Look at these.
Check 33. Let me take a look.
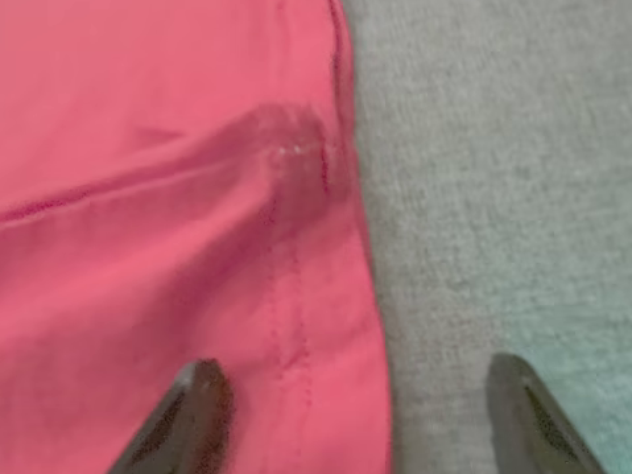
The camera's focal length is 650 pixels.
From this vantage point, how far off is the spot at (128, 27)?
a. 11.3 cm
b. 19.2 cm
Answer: b. 19.2 cm
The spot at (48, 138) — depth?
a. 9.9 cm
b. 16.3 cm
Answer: b. 16.3 cm
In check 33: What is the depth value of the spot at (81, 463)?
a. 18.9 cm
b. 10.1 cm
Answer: b. 10.1 cm
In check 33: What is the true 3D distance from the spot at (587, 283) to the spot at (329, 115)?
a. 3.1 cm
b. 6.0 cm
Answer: b. 6.0 cm
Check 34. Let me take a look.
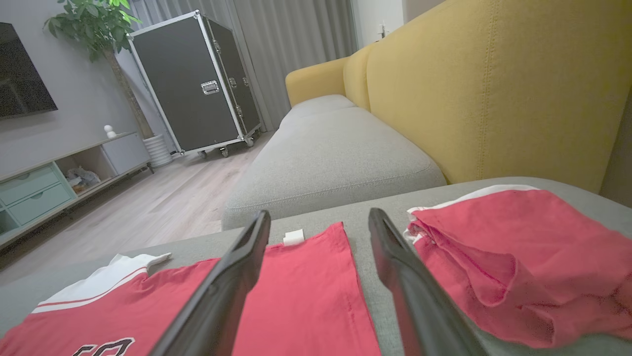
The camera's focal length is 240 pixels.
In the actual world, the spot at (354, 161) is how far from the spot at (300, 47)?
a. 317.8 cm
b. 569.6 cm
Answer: a. 317.8 cm
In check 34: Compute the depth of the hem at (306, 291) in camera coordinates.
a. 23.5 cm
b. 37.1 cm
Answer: a. 23.5 cm
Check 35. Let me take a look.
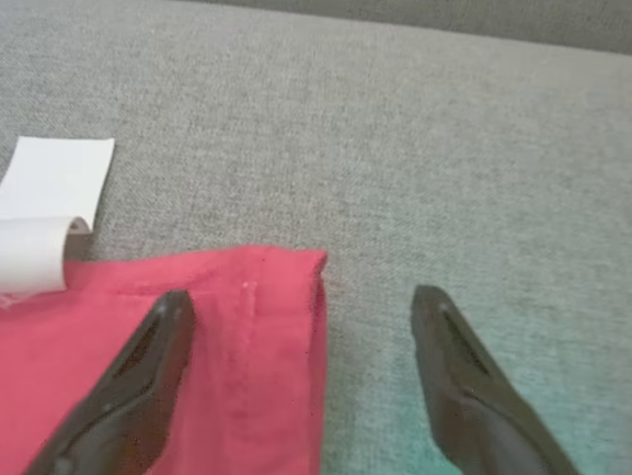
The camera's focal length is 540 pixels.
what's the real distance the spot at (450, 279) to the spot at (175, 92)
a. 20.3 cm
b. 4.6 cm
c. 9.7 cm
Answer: c. 9.7 cm
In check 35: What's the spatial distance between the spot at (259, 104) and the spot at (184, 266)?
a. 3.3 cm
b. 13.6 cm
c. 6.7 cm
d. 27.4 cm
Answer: c. 6.7 cm
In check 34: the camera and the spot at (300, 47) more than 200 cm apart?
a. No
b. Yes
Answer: b. Yes
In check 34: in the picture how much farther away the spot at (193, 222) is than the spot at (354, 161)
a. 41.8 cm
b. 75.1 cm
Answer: b. 75.1 cm
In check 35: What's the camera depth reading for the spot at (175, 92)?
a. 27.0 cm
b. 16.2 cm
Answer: b. 16.2 cm
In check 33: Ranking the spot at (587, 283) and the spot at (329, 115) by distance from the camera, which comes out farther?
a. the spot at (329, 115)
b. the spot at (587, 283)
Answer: a. the spot at (329, 115)
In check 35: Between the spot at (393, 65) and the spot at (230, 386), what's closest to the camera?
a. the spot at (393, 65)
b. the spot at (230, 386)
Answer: b. the spot at (230, 386)
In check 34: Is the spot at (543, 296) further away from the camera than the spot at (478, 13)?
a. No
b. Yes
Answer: a. No
